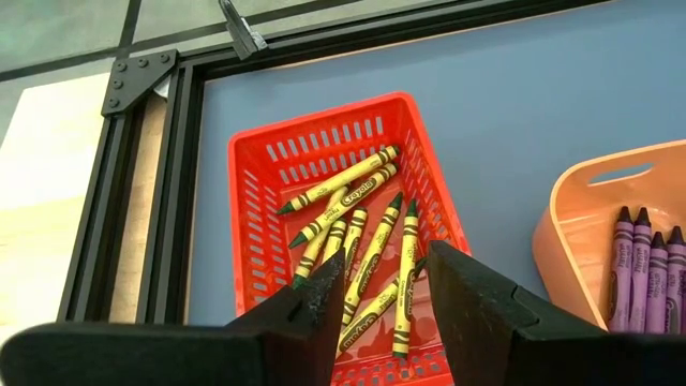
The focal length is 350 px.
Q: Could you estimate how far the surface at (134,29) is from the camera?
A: 1676 mm.
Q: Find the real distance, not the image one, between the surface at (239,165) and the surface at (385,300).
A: 119 mm.
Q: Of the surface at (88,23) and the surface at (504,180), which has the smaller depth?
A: The surface at (504,180).
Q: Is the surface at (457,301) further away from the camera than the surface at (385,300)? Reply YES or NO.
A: NO.
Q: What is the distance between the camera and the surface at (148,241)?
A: 237 mm.
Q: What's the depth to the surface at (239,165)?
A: 209 mm.
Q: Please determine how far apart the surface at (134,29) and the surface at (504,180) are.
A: 2003 mm.
